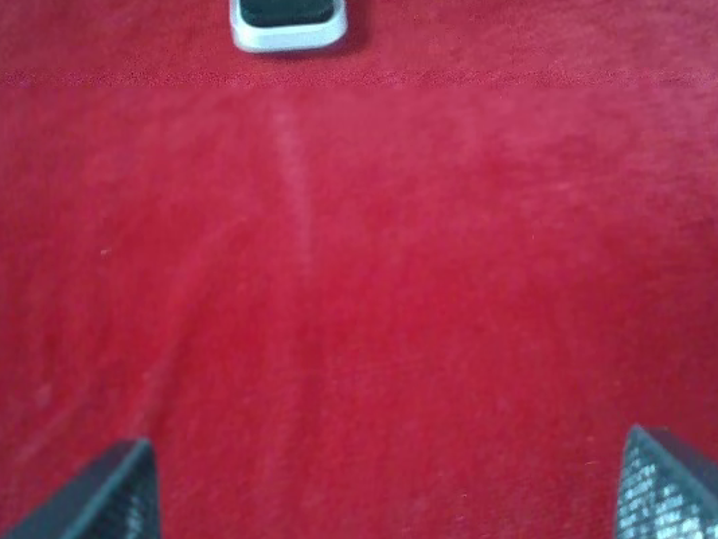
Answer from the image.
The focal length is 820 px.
Determine whether the spot at pixel (363, 53) is located at a distance greater than 20 centimeters from the camera.
Answer:
yes
Determine whether the spot at pixel (11, 155) is located at a distance greater than 100 centimeters from the camera.
Answer:
no
Determine whether the spot at pixel (15, 144) is located at a distance greater than 20 centimeters from the camera.
Answer:
yes
